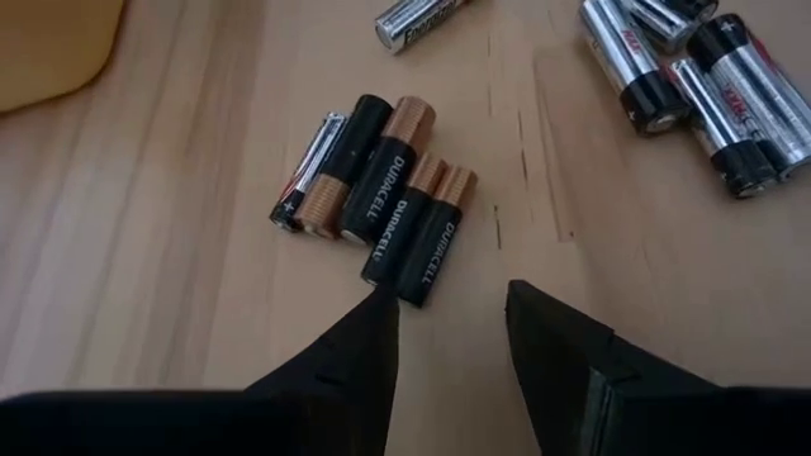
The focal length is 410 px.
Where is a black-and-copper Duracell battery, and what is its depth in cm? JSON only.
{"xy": [375, 195], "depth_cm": 12.1}
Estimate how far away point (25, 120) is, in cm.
19.9
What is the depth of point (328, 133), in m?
0.138
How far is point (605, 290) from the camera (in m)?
0.107
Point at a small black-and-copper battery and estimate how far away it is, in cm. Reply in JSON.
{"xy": [458, 185], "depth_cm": 12.0}
